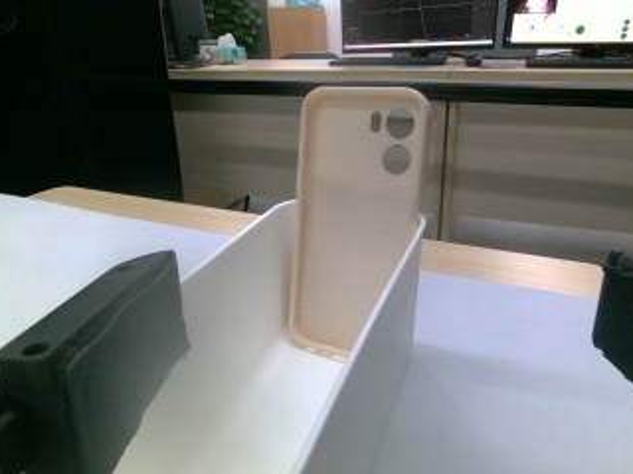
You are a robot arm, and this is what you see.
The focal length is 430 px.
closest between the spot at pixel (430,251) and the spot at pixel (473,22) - the spot at pixel (430,251)
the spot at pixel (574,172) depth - 1.3 m
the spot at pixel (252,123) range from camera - 1.6 m
